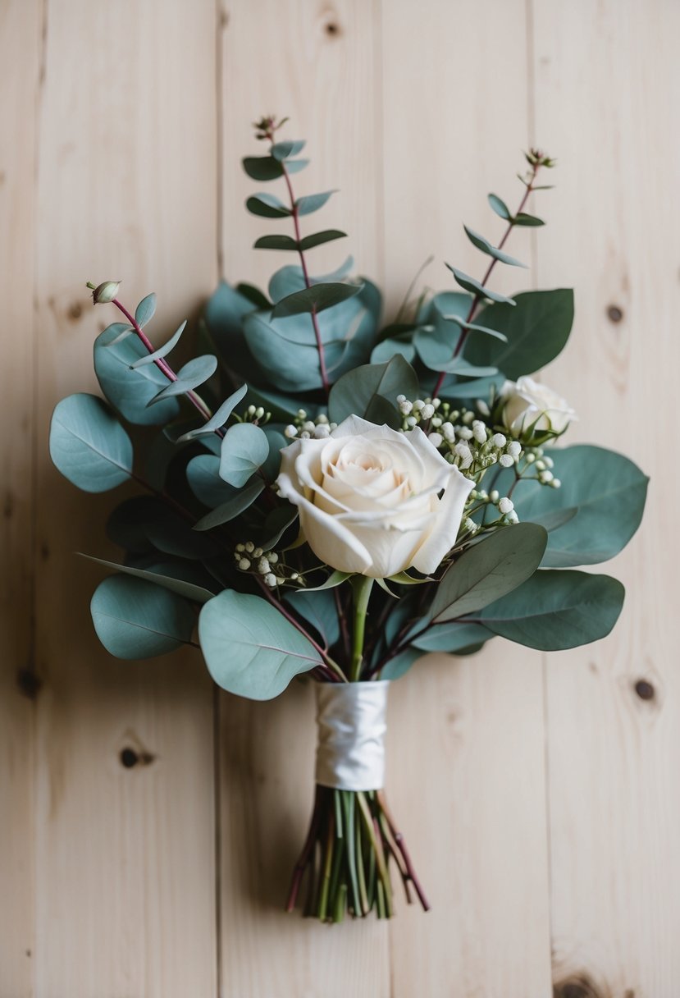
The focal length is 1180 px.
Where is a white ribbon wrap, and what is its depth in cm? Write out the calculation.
Location: (351, 734)
Endpoints: (350, 789), (352, 683)
Size in pixels = √((352 − 350)² + (789 − 683)²) = 106 px
True size ≈ 5.0 cm
Depth = focal length × true size / size in pixels = 1180 × 5.0 / 106 = 55.7 cm
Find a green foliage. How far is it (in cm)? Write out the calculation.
Location: (556, 610)
Endpoints: (481, 622), (622, 600)
Size in pixels = √((622 − 481)² + (622 − 600)²) = 143 px
True size ≈ 6.5 cm
Depth = focal length × true size / size in pixels = 1180 × 6.5 / 143 = 53.6 cm
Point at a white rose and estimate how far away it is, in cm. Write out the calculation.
Location: (375, 498)
Endpoints: (281, 466), (458, 526)
Size in pixels = √((458 − 281)² + (526 − 466)²) = 187 px
True size ≈ 7.5 cm
Depth = focal length × true size / size in pixels = 1180 × 7.5 / 187 = 47.3 cm
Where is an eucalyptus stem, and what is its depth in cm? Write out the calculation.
Location: (304, 268)
Endpoints: (272, 121), (326, 396)
Size in pixels = √((326 − 272)² + (396 − 121)²) = 280 px
True size ≈ 13.0 cm
Depth = focal length × true size / size in pixels = 1180 × 13.0 / 280 = 54.8 cm
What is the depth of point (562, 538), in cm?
57.1
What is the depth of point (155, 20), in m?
0.632
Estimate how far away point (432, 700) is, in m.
0.608
